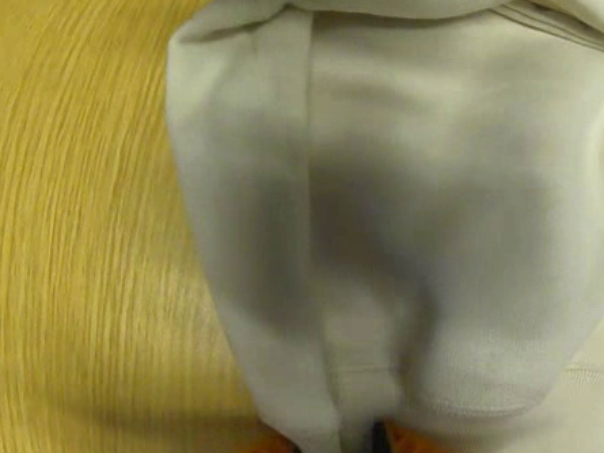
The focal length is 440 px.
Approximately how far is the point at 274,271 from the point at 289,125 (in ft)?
0.162

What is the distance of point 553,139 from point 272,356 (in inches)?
4.49

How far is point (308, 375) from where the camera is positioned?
0.402ft

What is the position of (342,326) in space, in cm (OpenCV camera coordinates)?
(1.2, 3.4, 12.9)

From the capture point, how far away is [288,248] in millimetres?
127

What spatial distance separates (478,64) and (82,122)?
5.55 inches

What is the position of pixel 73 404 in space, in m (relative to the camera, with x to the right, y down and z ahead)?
(-0.091, 0.076, 0.140)

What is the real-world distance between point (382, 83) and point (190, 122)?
0.196ft

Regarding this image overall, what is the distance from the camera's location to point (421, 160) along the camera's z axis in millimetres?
123

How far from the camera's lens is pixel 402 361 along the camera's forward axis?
0.125 m

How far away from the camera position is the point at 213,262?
129mm

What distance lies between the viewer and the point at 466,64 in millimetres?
123

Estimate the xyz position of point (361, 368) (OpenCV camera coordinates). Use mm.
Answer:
(18, 50, 127)

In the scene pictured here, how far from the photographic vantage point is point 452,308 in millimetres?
119

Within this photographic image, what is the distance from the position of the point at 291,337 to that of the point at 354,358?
0.022m

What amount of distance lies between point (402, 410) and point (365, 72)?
121 mm

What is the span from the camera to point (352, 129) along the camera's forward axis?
126mm

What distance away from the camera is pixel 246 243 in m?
0.128
